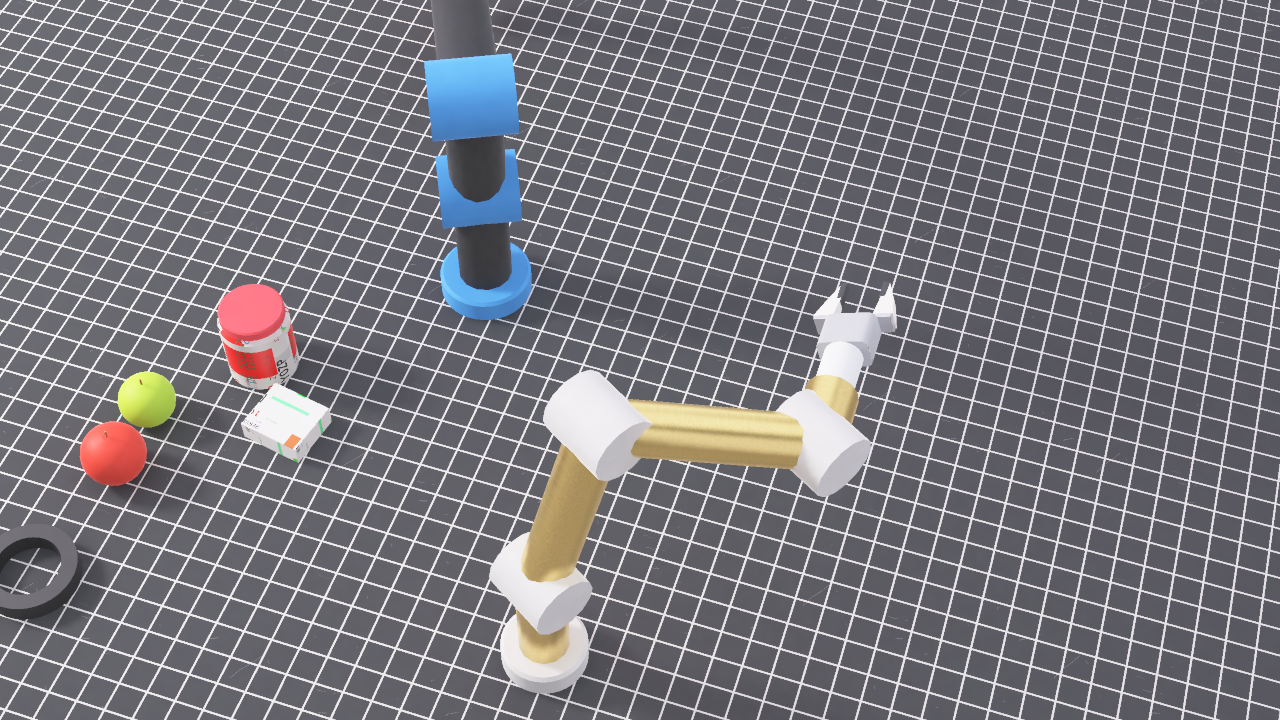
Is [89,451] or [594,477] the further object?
[89,451]

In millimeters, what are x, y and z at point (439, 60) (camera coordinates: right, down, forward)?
(-221, -330, 1971)

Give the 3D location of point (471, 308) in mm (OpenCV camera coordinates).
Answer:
(-215, -66, 2278)

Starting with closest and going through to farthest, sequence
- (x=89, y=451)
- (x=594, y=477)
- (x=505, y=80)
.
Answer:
(x=594, y=477) → (x=505, y=80) → (x=89, y=451)

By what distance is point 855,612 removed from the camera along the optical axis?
2048 millimetres

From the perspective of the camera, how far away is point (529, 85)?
2.557 m

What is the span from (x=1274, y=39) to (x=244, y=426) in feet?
5.218

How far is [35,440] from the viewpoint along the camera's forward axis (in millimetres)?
2177

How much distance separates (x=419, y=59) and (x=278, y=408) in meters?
0.654

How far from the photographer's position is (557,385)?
223.7 centimetres

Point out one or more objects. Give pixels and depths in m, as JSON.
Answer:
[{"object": "jar", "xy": [257, 336], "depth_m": 2.143}]

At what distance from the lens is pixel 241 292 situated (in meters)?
2.176

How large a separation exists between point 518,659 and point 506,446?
31.1 centimetres

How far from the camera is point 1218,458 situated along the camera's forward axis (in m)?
2.183

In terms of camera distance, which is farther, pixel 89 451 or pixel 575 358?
pixel 575 358

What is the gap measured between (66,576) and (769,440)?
84.7cm

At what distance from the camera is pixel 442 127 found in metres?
1.956

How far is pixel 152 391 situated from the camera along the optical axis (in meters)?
2.149
